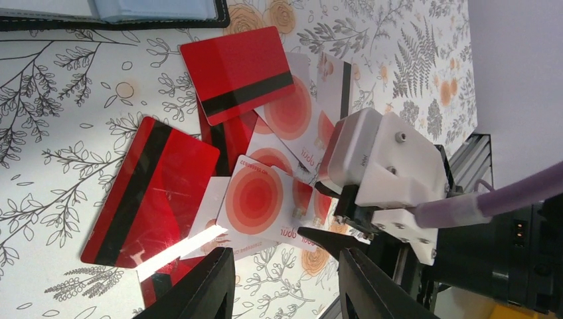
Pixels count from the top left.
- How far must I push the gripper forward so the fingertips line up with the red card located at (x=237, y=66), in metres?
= 0.142
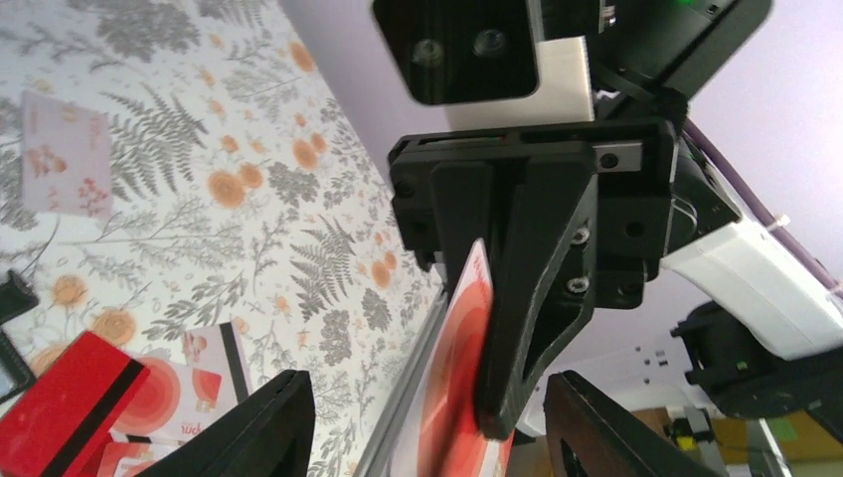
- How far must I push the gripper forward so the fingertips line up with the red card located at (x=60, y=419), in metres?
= 0.122
